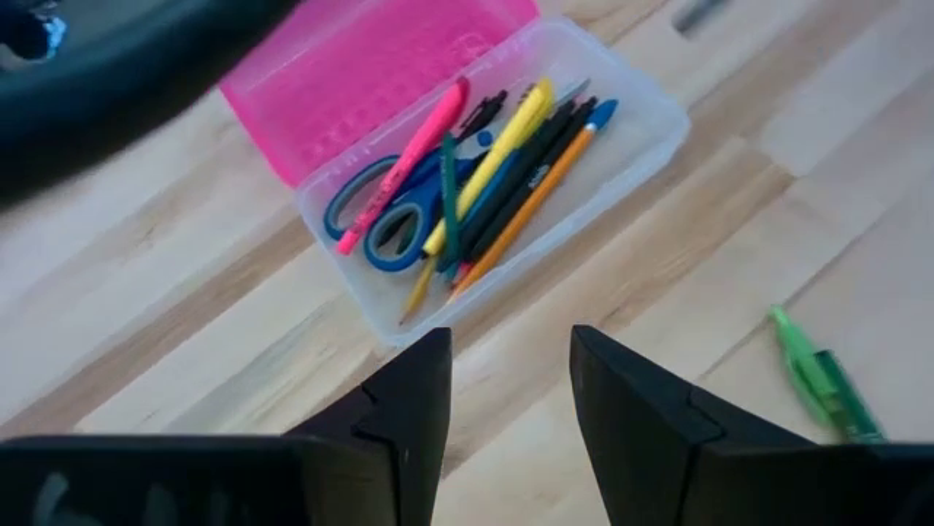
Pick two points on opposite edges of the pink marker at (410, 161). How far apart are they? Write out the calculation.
Actual size ≈ 13.4 cm
Endpoints: (343, 253), (469, 83)
Apparent size = sqrt((469 - 343)^2 + (253 - 83)^2) = 212 px
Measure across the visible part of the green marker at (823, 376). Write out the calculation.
Actual size ≈ 2.5 cm
Endpoints: (798, 394), (839, 366)
Apparent size = sqrt((839 - 798)^2 + (394 - 366)^2) = 50 px
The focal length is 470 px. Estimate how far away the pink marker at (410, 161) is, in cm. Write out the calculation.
Distance = focal length * actual size / apparent size = 470 * 13.4 / 212 = 29.7 cm
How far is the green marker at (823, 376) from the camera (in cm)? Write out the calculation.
Distance = focal length * actual size / apparent size = 470 * 2.5 / 50 = 23.5 cm
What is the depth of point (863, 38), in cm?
30.7
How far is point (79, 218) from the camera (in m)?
0.38
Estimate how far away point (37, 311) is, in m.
0.35
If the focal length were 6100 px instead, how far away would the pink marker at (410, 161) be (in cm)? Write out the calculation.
Distance = focal length * actual size / apparent size = 6100 * 13.4 / 212 = 385.6 cm
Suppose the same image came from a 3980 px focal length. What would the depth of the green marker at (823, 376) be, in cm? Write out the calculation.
Distance = focal length * actual size / apparent size = 3980 * 2.5 / 50 = 199.0 cm
